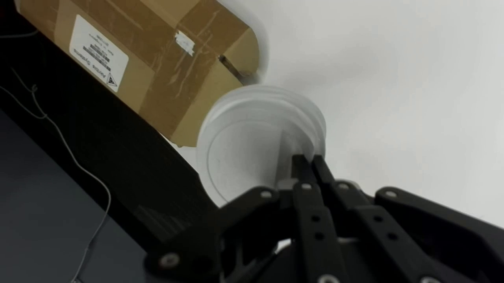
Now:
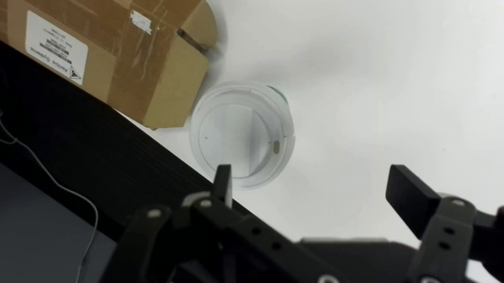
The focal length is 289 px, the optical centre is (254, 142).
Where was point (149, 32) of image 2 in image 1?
[190, 53]
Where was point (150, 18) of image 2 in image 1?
[194, 40]
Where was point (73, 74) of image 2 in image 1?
[110, 81]
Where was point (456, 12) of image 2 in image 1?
out of view
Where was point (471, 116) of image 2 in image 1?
out of view
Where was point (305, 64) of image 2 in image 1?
[343, 103]
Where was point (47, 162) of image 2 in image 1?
[71, 141]
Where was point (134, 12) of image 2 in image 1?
[179, 32]
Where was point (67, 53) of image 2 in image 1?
[108, 60]
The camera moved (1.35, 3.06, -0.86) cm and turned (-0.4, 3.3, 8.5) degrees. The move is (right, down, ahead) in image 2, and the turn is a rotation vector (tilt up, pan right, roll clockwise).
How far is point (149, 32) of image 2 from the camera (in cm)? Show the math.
Match in image 1: (190, 53)
Lens distortion: small
Corrected for the turn = (190, 53) rotated by (0.4, -3.3, -8.5) degrees = (159, 61)
Parallax in y = 61 - 32 = 29 px
Pixels from centre = 61 - 142 = -81 px
Depth = (focal length * move down - pixels from centre * move ahead) / parallax = (289 * 3.06 - (-81) * (-0.86)) / 29 = (884.34 - 69.66) / 29 = 814.68 / 29 = 28.1 cm
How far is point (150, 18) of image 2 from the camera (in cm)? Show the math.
Match in image 1: (194, 40)
Lens distortion: small
Corrected for the turn = (194, 40) rotated by (0.4, -3.3, -8.5) degrees = (161, 48)
Parallax in y = 48 - 18 = 30 px
Pixels from centre = 48 - 142 = -94 px
Depth = (focal length * move down - pixels from centre * move ahead) / parallax = (289 * 3.06 - (-94) * (-0.86)) / 30 = (884.34 - 80.84) / 30 = 803.5 / 30 = 26.8 cm
